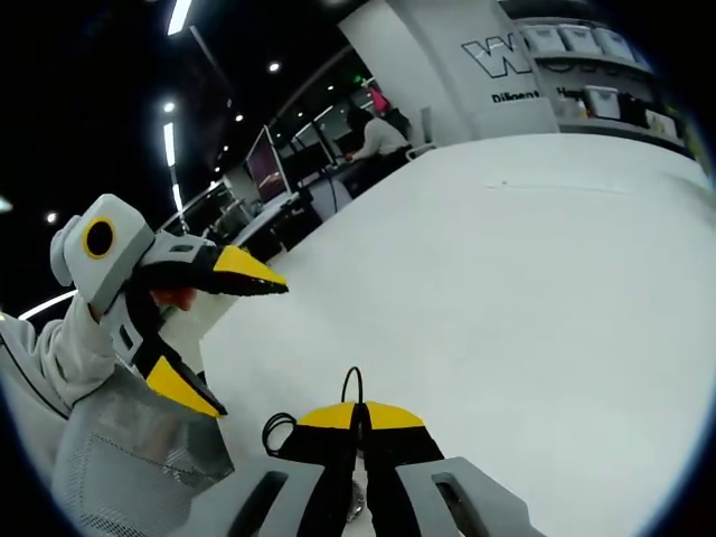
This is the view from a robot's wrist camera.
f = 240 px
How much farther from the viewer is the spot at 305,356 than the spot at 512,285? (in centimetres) The spot at 305,356 is farther by 6.3 cm.
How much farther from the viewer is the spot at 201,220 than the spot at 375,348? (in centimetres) The spot at 201,220 is farther by 284.7 cm.
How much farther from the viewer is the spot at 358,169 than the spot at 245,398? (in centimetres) The spot at 358,169 is farther by 171.5 cm.
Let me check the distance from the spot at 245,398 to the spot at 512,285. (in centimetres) ~32.3 cm
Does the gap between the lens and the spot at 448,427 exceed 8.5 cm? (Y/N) Y.
